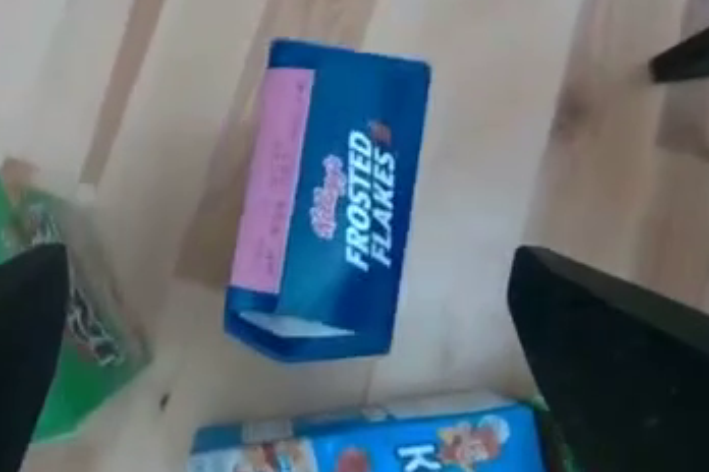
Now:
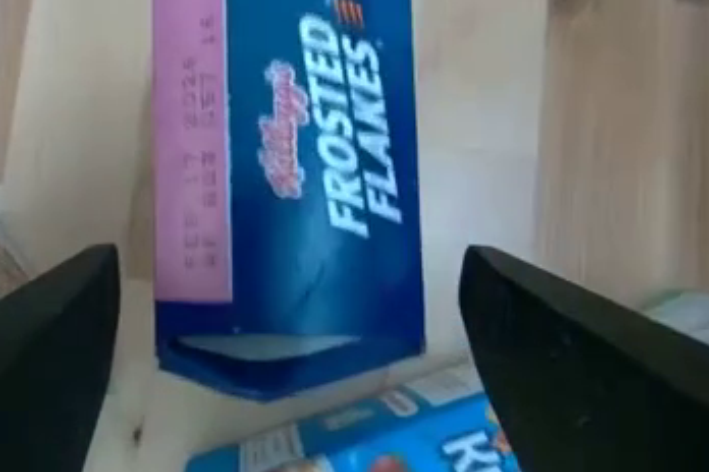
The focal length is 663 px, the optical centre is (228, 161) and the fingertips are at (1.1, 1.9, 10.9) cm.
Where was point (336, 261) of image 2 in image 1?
[344, 282]
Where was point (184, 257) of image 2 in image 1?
[253, 261]
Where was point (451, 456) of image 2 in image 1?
[403, 458]
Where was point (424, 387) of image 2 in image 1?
[394, 406]
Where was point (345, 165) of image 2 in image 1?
[361, 226]
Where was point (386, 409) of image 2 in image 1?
[361, 416]
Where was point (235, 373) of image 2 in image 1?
[268, 340]
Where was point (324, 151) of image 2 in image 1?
[350, 215]
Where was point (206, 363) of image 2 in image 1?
[251, 330]
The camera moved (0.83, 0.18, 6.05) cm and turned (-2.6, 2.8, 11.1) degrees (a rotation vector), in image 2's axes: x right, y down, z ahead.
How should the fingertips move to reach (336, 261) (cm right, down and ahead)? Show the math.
Same point in image 1: (344, 282)
Lens distortion: small
With the camera's turn undone = (344, 282) rotated by (2.6, -2.8, -11.1) degrees = (328, 229)
Shift in y = 229 - 261 = -32 px
Pixels from centre = 229 - 161 = 68 px
Depth = (focal length * move down - pixels from centre * move ahead) / shift = (663 * 0.18 - 68 * 6.05) / (-32) = (119.34 - 411.4) / (-32) = -292.06 / (-32) = 9.1 cm
Right of the camera = (x - centre x) * depth / focal length = (336 - 228) * 9.1 / 663 = 1.5 cm
Down from the camera = (y - centre y) * depth / focal length = (261 - 161) * 9.1 / 663 = 1.4 cm
From the fingertips = (right, down, depth) - fingertips = (1.5, 1.4, 9.1) - (1.1, 1.9, 10.9) = (0.4, -0.5, -1.8) cm
Between the fingers? maybe
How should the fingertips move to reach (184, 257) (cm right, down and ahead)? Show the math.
Same point in image 1: (253, 261)
Lens distortion: small
With the camera's turn undone = (253, 261) rotated by (2.6, -2.8, -11.1) degrees = (236, 227)
Shift in x = 236 - 184 = 52 px
Pixels from centre = 236 - 228 = 8 px
Depth = (focal length * move right - pixels from centre * move ahead) / shift = (663 * 0.83 - 8 * 6.05) / 52 = (550.29 - 48.4) / 52 = 501.89 / 52 = 9.7 cm
Right of the camera = (x - centre x) * depth / focal length = (184 - 228) * 9.7 / 663 = -0.6 cm
Down from the camera = (y - centre y) * depth / focal length = (257 - 161) * 9.7 / 663 = 1.4 cm
From the fingertips = (right, down, depth) - fingertips = (-0.6, 1.4, 9.7) - (1.1, 1.9, 10.9) = (-1.7, -0.5, -1.2) cm
Between the fingers? yes
